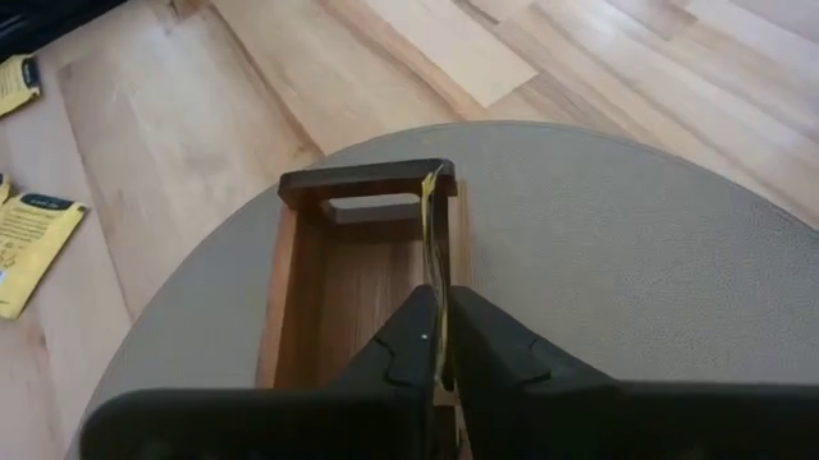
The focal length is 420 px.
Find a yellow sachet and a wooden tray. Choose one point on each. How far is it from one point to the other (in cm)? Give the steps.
Yellow sachet: at (41, 217), depth ≈ 25.9 cm
Wooden tray: at (348, 256), depth ≈ 20.2 cm
Offset across the image ≈ 20.3 cm
Depth offset = 25.9 − 20.2 = 5.7 cm
Total distance = √(offset across the image² + depth offset²) = √(20.3² + 5.7²) = 21.1 cm
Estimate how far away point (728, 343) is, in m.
0.169
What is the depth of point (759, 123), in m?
0.211
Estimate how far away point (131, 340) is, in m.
0.216
